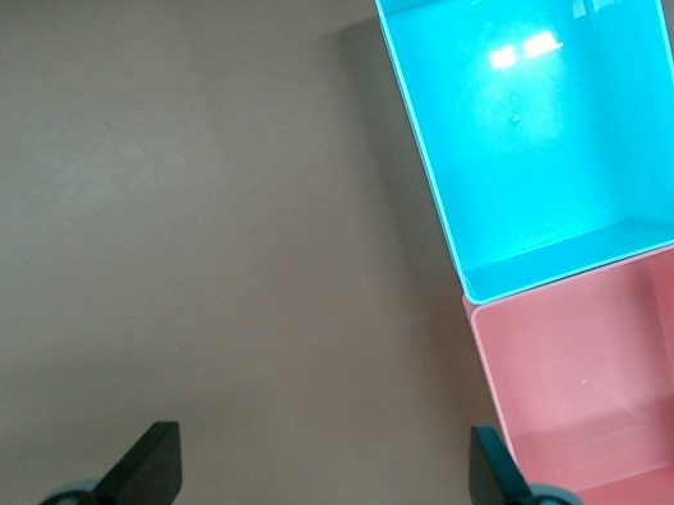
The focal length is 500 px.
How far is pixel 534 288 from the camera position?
473mm

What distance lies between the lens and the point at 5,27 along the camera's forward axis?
1.836 ft

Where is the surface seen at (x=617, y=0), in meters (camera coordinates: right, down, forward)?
(0.282, -0.254, 0.480)

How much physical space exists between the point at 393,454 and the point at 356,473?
54mm

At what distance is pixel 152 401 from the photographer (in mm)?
618

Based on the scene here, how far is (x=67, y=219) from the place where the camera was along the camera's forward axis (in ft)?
1.931

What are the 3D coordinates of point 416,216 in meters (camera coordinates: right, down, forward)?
(0.092, -0.042, 0.568)

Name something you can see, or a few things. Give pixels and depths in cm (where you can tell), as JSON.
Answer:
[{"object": "pink bin", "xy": [494, 371]}, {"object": "cyan-blue bin", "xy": [429, 167], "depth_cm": 46.7}]

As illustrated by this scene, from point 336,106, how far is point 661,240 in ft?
1.197

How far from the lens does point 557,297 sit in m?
0.576

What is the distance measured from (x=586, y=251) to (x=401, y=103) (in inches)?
10.08

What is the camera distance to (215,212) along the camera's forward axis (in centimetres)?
57.8

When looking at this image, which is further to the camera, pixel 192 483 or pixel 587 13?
pixel 192 483

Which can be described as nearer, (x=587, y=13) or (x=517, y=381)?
(x=587, y=13)

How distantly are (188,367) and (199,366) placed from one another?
0.014 meters

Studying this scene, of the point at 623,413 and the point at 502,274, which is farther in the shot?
the point at 623,413

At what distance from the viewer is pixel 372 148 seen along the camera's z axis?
559mm

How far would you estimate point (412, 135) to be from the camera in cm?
55.4
